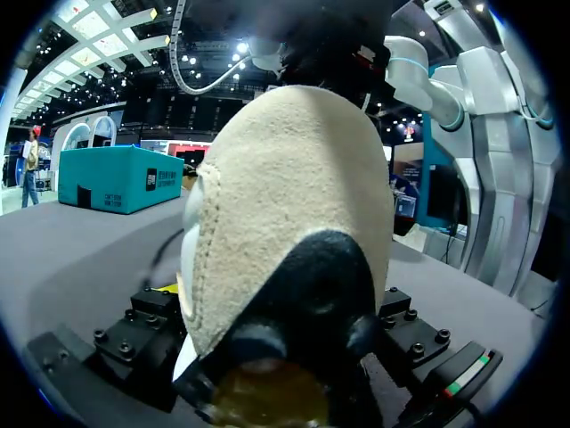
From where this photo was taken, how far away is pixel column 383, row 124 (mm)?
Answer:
Roughly 4666 millimetres from the viewpoint.
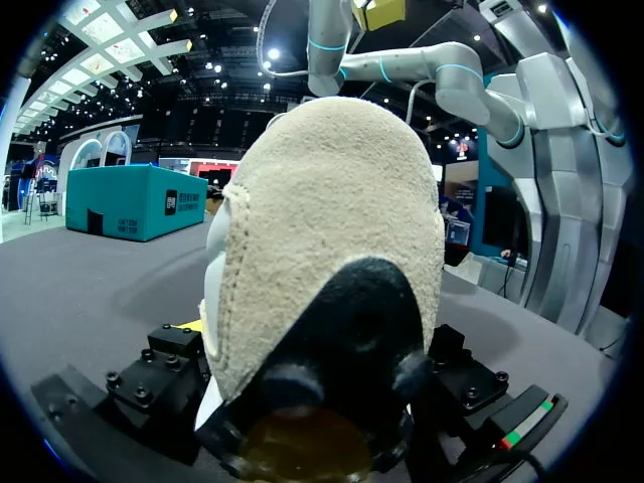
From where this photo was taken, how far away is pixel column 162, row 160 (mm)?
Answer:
Roughly 4261 millimetres from the viewpoint.
